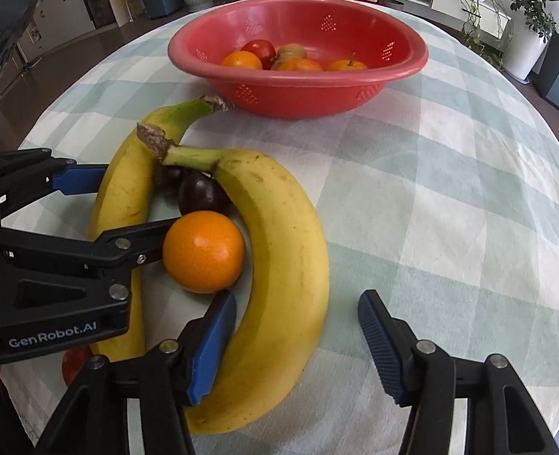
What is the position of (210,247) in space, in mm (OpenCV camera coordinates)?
(-29, 8, 107)

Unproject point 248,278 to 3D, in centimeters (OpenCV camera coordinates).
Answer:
(-1.5, 2.6, 13.0)

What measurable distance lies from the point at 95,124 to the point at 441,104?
331 mm

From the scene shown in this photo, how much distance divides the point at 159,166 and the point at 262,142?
69 mm

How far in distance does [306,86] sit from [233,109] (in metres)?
0.09

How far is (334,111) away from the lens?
0.529 ft

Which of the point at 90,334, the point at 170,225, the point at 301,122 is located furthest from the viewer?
the point at 301,122

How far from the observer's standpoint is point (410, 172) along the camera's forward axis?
0.15 meters

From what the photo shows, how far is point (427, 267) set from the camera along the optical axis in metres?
0.12

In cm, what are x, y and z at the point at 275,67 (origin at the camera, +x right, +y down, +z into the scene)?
(-0.5, -12.4, 17.8)

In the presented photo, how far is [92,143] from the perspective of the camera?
0.624ft

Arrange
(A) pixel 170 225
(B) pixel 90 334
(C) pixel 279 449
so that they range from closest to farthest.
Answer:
(B) pixel 90 334 < (C) pixel 279 449 < (A) pixel 170 225

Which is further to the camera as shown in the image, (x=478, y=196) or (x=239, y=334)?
(x=478, y=196)

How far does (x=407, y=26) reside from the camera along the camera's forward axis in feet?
0.51

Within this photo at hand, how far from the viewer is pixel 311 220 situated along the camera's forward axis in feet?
0.37

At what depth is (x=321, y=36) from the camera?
21.9cm

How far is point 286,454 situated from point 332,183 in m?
0.15

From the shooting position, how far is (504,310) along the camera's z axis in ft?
0.35

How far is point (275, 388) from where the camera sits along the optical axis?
88 millimetres

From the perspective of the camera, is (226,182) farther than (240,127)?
No

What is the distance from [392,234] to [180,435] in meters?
0.13

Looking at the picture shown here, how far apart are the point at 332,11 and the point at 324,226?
0.23m

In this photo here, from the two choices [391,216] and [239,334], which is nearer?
[239,334]
